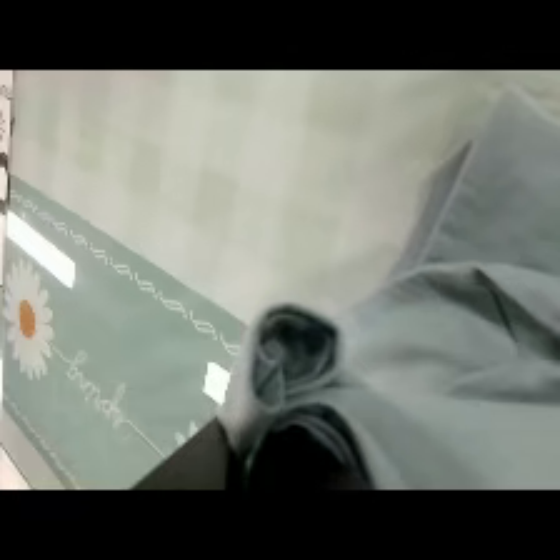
In this picture, how far from the camera is the spot at pixel column 36, row 138 (centimeters)?
Answer: Its depth is about 57 centimeters.
In this picture, how far from the camera is the spot at pixel column 118, row 256 (centimeters)?
Answer: Its depth is about 47 centimeters.
In this picture, how far from the camera is the spot at pixel column 143, row 173 (centimeters)?
Answer: Its depth is about 43 centimeters.
In this picture, how far from the camera is the spot at pixel column 106, row 313 (centimeters)?
Answer: Its depth is about 50 centimeters.
In this picture, how far from the camera is the spot at pixel column 76, row 281 (centimeters)?
Answer: Its depth is about 54 centimeters.
